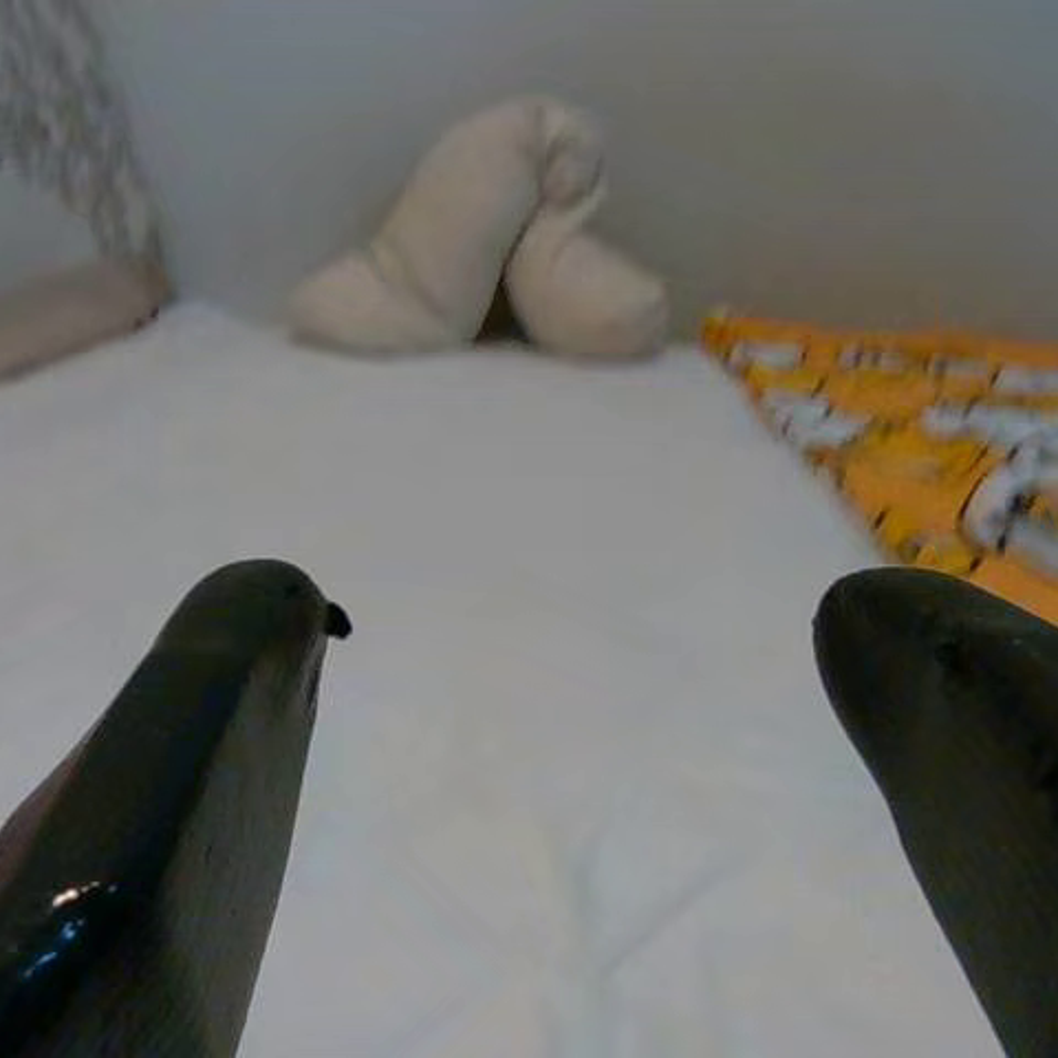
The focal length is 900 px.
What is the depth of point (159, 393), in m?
0.863
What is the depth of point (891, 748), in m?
0.090
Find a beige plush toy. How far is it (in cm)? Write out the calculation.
Position in the image: (466, 232)
Endpoints: (479, 331), (483, 111)
Span in pixels = √((483 - 479)² + (331 - 111)²) = 220 px
True span ≈ 25.0 cm
Depth = focal length × true span / span in pixels = 900 × 25.0 / 220 = 102.3 cm
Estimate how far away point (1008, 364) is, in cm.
111.6
